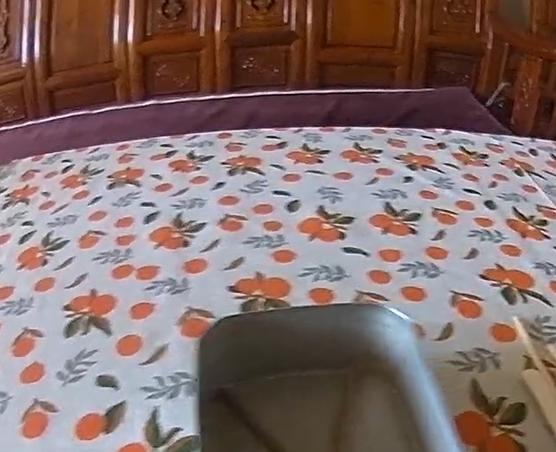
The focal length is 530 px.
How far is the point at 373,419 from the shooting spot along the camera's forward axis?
0.294 meters

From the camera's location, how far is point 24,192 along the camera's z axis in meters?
0.618

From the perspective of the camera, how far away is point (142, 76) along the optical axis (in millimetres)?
1315

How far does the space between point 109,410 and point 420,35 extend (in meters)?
1.233

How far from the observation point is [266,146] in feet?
2.204

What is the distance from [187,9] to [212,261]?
102.7 cm

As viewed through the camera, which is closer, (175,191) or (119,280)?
(119,280)

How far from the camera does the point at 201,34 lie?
4.211ft

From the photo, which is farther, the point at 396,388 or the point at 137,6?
the point at 137,6

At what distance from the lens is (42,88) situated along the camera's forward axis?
1.309 m

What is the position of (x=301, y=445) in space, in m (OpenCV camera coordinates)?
(0.011, 0.124, 0.281)

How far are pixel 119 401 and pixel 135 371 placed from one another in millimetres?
27

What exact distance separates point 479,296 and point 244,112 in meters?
0.839

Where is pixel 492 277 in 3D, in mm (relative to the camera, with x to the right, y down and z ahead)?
(181, 39, 421)

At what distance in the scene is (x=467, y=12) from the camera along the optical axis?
126.1 centimetres

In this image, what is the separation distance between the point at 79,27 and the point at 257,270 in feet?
3.767

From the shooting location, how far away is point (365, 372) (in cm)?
32.4

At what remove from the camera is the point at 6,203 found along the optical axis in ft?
1.961

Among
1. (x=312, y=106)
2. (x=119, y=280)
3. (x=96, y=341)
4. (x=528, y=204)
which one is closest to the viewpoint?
(x=96, y=341)

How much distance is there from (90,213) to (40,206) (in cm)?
8.4

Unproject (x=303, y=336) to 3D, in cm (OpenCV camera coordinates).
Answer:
(1.5, 6.7, 31.5)

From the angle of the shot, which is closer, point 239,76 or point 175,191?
point 175,191

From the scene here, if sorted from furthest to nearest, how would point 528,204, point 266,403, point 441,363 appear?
point 528,204, point 441,363, point 266,403
